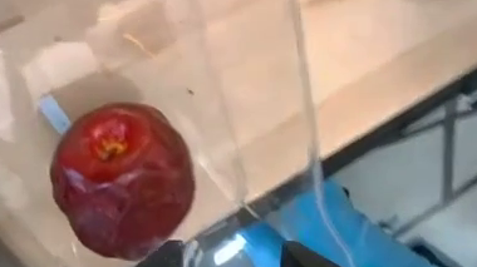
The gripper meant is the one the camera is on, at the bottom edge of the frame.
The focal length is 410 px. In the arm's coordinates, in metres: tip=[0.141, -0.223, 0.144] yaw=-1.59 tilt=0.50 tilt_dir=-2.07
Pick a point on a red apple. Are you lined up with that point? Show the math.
Red apple: at (121, 167)
Where the gripper would land: (122, 117)
Error right in the picture ~ -0.007 m
Error up in the picture ~ -0.017 m
Picture right, in the arm's axes = (cos(yaw), sin(yaw)) = (cos(-1.59), sin(-1.59)) = (-0.019, -1.000)
Picture up, in the arm's axes = (-sin(yaw), cos(yaw)) = (1.000, -0.019)
Move = error right * picture right + error up * picture up = -0.007 * (-0.019, -1.000) + (-0.017) * (1.000, -0.019) = (-0.017, 0.007) m
Goal = tip + move = (0.141, -0.223) + (-0.017, 0.007) = (0.124, -0.216) m
Distance to move = sqrt((-0.017)**2 + 0.007**2) = 0.018 m
Lined up (within 0.02 m)? 0.018 < 0.02, so yes
